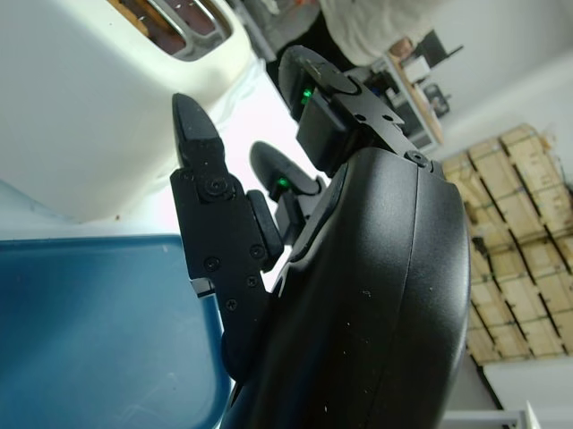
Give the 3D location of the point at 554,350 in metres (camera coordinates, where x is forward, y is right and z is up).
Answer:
(2.593, 2.764, -1.403)

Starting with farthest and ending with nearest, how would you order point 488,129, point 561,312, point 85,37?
1. point 488,129
2. point 561,312
3. point 85,37

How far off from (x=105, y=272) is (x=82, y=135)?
0.113m

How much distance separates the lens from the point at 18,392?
14.7cm

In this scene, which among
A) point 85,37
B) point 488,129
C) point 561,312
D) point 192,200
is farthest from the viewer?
point 488,129

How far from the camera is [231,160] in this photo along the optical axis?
0.362 meters

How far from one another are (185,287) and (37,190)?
0.131 m

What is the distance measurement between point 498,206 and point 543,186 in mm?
416

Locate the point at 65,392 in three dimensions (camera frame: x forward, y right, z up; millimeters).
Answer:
(162, -132, -112)

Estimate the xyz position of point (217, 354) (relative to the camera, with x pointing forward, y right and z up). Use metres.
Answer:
(0.236, -0.054, -0.126)

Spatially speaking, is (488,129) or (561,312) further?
(488,129)

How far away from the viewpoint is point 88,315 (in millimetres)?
187

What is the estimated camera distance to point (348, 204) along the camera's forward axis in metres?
0.065

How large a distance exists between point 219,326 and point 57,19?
23.4 cm

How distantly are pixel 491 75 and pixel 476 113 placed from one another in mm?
423

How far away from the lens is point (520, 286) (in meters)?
2.700

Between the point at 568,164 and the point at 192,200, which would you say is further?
the point at 568,164

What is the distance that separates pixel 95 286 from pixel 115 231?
49 millimetres

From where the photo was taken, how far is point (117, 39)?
104mm

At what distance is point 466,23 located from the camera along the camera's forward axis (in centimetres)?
298.9

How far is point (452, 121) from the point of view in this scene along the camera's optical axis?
130.56 inches

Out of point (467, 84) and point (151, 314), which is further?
point (467, 84)

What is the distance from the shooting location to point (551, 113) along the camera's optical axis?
270.0cm
